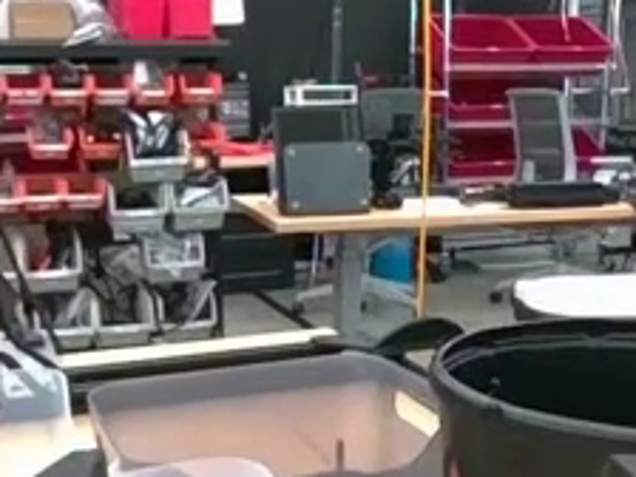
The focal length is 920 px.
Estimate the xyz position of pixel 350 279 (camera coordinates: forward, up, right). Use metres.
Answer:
(2.690, -0.125, 0.091)

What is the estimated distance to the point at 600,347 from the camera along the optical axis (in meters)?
0.464

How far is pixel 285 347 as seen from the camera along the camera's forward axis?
857 mm

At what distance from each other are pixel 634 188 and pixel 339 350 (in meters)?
2.095

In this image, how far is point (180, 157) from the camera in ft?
7.425

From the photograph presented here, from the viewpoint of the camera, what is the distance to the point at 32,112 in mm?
2256

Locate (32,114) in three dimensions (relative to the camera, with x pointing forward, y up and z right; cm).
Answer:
(225.8, 29.6, -69.8)

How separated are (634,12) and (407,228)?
10.948 ft

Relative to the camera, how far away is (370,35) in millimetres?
4511

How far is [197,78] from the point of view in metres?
2.310

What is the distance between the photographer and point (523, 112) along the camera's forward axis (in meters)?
3.570

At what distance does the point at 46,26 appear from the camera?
2247 millimetres

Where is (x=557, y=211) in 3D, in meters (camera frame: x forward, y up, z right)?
(2.510, 0.065, 0.636)

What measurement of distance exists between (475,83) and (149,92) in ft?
6.313

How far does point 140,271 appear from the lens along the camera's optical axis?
89.51 inches
